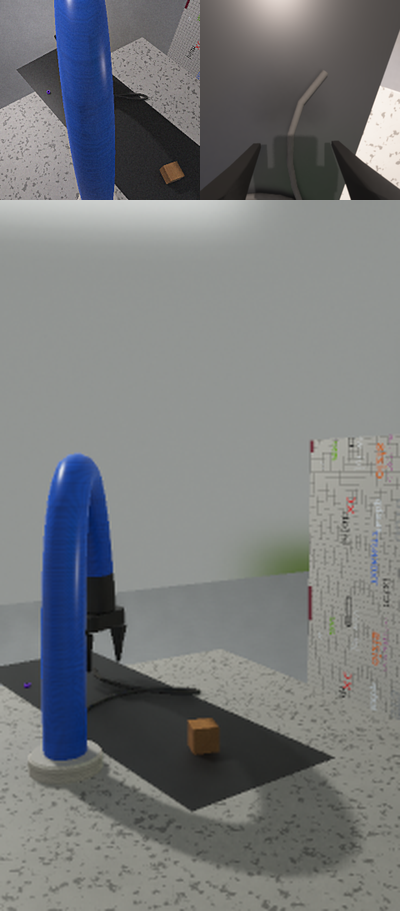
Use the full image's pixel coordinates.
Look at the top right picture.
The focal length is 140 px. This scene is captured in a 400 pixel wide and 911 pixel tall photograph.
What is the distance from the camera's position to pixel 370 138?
15.6cm

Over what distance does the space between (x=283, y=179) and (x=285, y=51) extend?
0.14 metres

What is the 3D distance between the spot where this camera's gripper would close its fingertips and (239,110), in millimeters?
65

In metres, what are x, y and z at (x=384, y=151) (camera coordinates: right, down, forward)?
(0.100, 0.060, 0.162)

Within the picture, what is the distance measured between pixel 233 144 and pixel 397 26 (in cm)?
19.8

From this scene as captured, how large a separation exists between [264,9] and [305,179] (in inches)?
7.12

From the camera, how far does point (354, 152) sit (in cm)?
15.8

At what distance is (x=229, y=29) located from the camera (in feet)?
0.38

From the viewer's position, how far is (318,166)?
6.25 inches

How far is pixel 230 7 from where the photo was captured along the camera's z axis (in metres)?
0.11

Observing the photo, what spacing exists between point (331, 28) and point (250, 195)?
0.643ft

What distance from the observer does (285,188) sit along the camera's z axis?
162mm

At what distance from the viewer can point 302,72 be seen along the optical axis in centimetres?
13.0

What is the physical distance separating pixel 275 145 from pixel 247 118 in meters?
0.04

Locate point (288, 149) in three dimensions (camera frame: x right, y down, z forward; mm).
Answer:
(-12, 52, 142)

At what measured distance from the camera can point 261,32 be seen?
0.12 metres

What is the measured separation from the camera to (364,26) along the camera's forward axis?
125 mm

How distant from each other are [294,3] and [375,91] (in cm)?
11.4

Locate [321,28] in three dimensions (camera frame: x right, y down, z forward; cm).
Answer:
(1.9, -6.4, 12.2)
